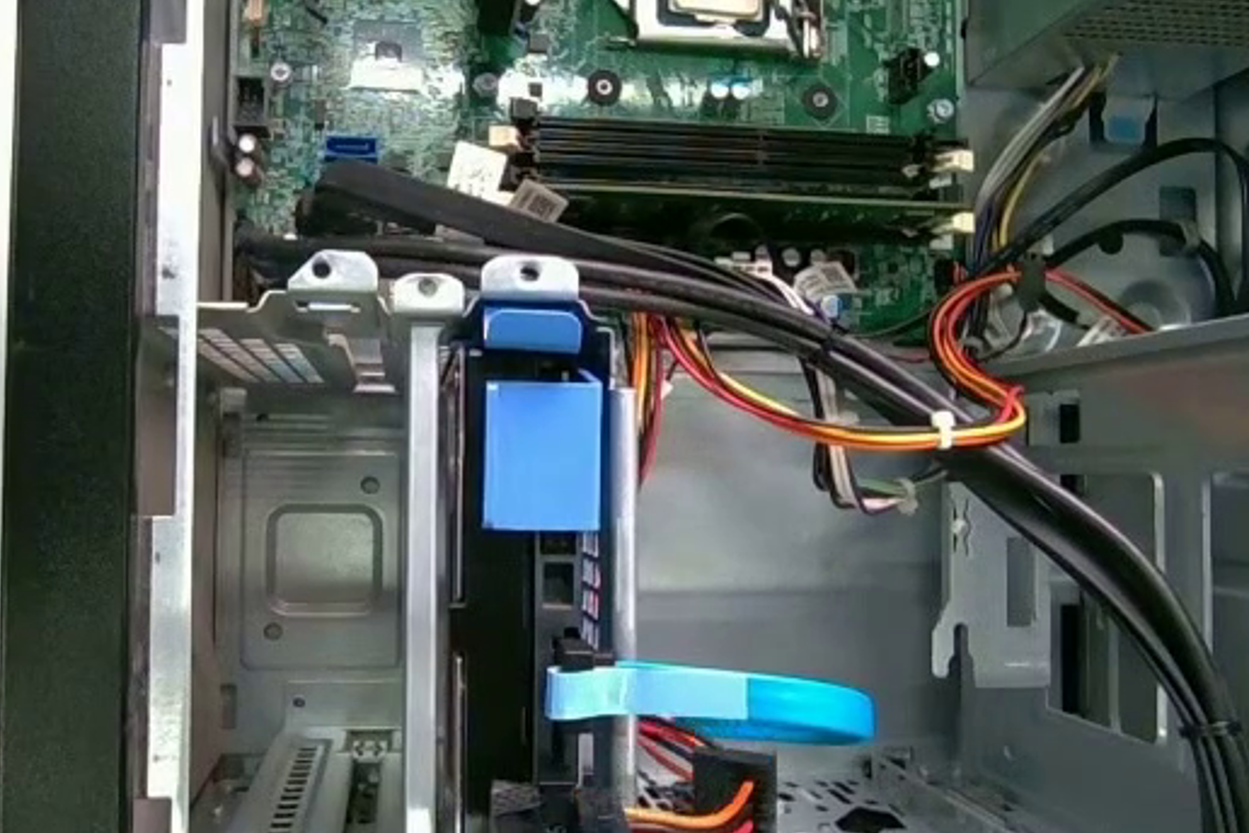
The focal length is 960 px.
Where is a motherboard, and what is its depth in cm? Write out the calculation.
Position in the image: (691, 47)
Opposite edges: (236, 92), (957, 92)
Size in the image = 957 - 236 = 721 px
True size ≈ 24.3 cm
Depth = focal length × true size / size in the image = 960 × 24.3 / 721 = 32.4 cm
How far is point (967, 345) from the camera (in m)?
0.311
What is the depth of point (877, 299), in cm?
32.5
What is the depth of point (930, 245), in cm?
32.7
